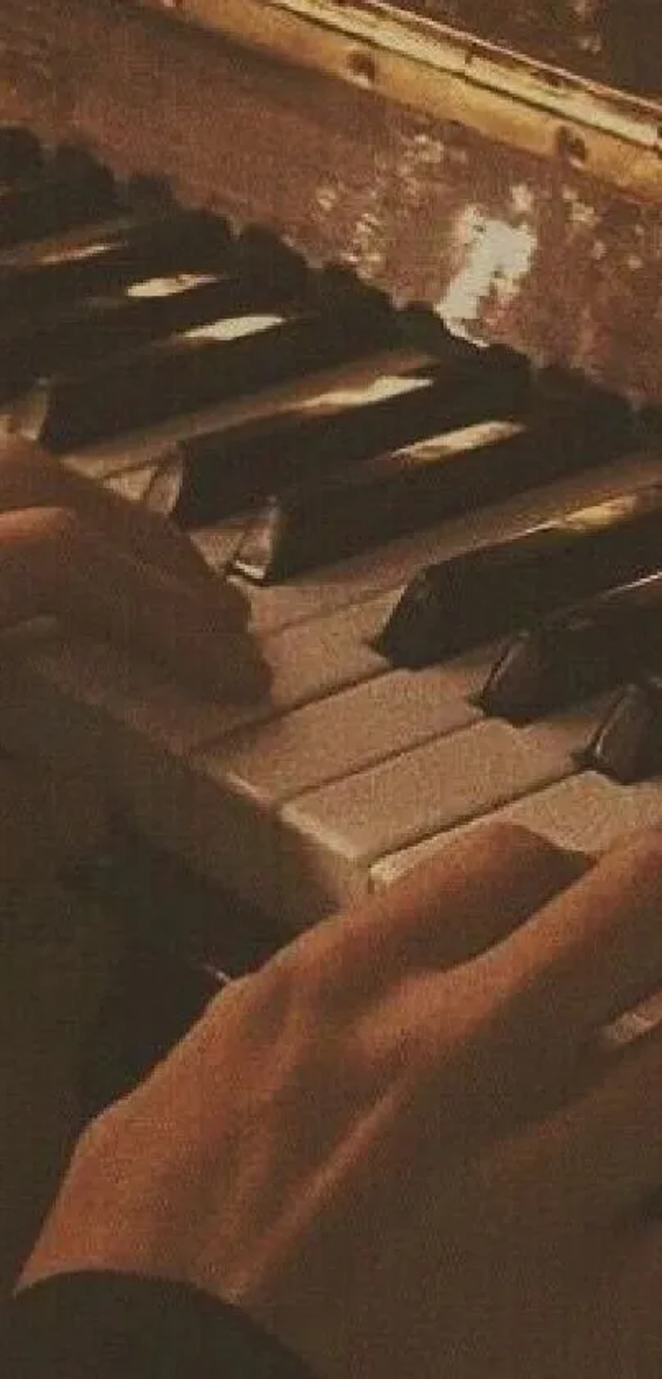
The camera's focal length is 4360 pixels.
Q1. I want to know how far the white piano key @ column 234, row 415 is from the camera. (Unit: millimeters)
A1. 925

